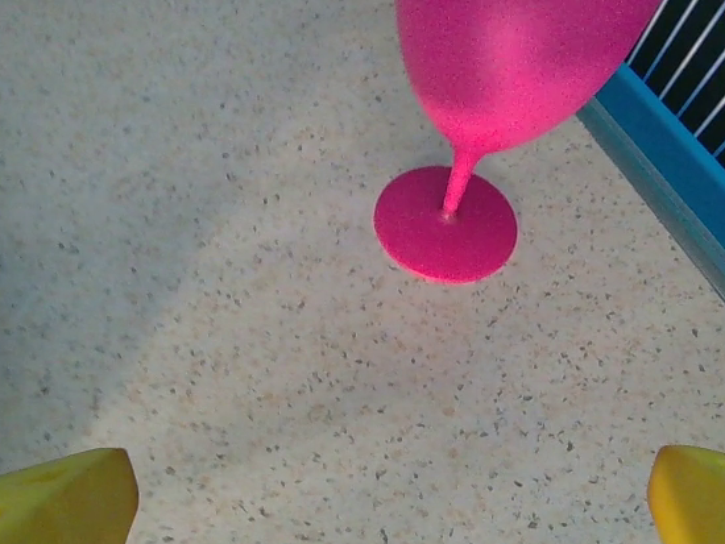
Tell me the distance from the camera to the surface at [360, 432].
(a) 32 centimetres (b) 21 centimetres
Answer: (b) 21 centimetres
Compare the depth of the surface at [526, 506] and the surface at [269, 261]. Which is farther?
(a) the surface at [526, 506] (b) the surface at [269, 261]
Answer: (b) the surface at [269, 261]
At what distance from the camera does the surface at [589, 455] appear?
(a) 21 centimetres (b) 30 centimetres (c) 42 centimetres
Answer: (a) 21 centimetres
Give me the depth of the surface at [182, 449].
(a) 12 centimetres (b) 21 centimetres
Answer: (b) 21 centimetres
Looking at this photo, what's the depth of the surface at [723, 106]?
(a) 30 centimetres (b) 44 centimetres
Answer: (a) 30 centimetres
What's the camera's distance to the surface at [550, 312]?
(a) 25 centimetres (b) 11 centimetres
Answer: (a) 25 centimetres
